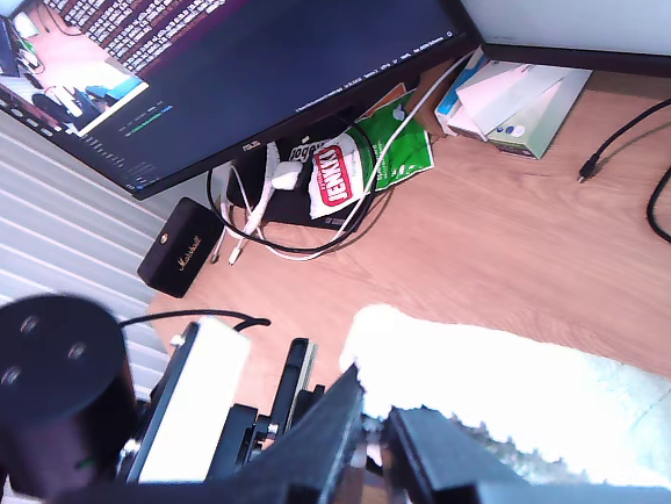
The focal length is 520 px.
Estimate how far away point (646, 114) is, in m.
0.451
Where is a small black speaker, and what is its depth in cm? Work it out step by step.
Pixel: (185, 243)
Edges: (157, 288), (206, 207)
Apparent span = √((206 − 157)² + (288 − 207)²) = 95 px
Actual span ≈ 15.6 cm
Depth = focal length × actual span ÷ apparent span = 520 × 15.6 ÷ 95 = 85.4 cm
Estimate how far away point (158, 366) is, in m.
1.022
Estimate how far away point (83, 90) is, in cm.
64.4
